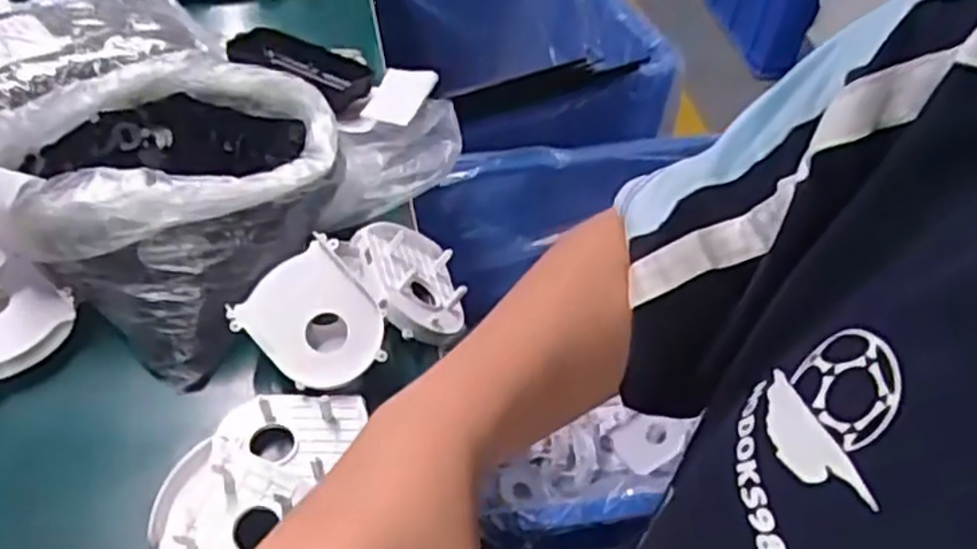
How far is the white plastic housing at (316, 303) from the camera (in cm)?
45.1
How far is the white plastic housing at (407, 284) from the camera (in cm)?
48.6
